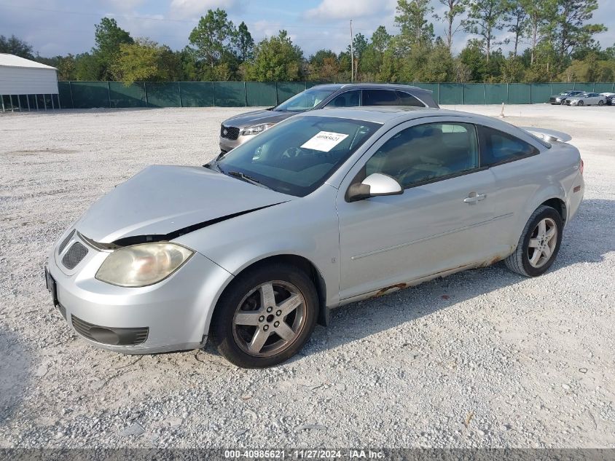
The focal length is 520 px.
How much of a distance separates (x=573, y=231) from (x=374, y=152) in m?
3.84

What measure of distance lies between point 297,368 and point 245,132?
7.71m

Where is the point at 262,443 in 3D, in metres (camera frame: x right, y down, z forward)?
(-0.23, 1.10, 2.70)

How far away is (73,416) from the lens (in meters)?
2.88

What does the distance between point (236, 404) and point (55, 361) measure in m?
1.31

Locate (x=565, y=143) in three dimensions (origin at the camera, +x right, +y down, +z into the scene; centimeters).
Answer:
(280, -95, 567)

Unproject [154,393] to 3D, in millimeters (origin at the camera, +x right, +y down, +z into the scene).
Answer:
(-907, 970, 3108)

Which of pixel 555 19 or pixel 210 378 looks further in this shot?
pixel 555 19

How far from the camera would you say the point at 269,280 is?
3205 millimetres

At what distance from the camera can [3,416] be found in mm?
2872

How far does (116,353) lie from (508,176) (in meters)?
3.41

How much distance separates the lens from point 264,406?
3.00 m

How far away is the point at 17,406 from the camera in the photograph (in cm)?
296

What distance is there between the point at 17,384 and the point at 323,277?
6.52ft

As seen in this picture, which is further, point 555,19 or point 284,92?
point 555,19

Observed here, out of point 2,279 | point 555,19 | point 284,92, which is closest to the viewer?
point 2,279

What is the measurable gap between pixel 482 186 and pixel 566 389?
5.63 ft

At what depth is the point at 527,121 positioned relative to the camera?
85.0ft

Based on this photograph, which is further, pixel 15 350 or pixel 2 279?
pixel 2 279

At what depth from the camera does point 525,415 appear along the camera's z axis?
2.95 metres

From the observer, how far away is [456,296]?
14.9ft

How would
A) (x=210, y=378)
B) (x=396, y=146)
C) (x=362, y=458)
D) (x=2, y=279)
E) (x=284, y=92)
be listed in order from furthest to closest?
1. (x=284, y=92)
2. (x=2, y=279)
3. (x=396, y=146)
4. (x=210, y=378)
5. (x=362, y=458)

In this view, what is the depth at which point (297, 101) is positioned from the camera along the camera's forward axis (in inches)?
478
